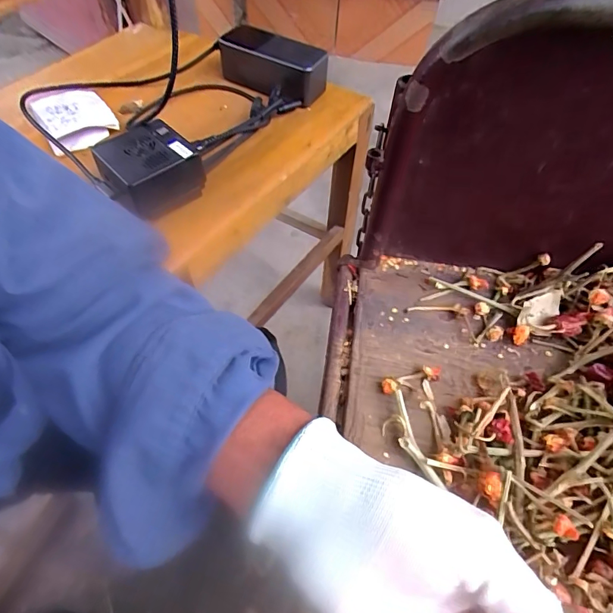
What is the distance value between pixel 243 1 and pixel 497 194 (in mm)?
1340

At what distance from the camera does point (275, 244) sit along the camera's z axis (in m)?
0.945

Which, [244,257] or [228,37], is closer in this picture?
[228,37]

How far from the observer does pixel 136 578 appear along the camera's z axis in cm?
59.7

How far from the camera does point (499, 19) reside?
0.217 m

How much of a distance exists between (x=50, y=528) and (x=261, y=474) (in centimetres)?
55.9

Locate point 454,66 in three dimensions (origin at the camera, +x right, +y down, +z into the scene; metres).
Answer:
(0.083, -0.135, 0.242)

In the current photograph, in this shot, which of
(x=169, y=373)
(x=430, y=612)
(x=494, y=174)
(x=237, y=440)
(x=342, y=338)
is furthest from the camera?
(x=342, y=338)

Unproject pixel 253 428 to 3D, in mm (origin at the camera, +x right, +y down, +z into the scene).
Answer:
(-27, 62, 218)

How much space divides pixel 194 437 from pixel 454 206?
27.4 cm

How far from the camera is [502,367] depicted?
347 millimetres

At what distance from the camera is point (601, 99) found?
251 millimetres

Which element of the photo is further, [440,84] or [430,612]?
[440,84]

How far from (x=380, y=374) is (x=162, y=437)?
173 millimetres

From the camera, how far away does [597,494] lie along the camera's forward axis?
271mm

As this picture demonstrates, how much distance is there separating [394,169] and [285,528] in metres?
0.243

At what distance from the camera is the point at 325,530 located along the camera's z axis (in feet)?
0.604

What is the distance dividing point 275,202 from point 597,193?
0.936ft

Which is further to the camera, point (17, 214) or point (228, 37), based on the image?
point (228, 37)

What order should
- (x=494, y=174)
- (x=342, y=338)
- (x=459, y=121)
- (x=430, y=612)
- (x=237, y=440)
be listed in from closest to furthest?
(x=430, y=612), (x=237, y=440), (x=459, y=121), (x=494, y=174), (x=342, y=338)

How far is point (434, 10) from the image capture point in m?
1.186

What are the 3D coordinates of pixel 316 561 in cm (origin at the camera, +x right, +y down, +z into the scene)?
(0.4, 10.9, 18.5)

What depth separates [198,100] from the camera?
1.755 ft
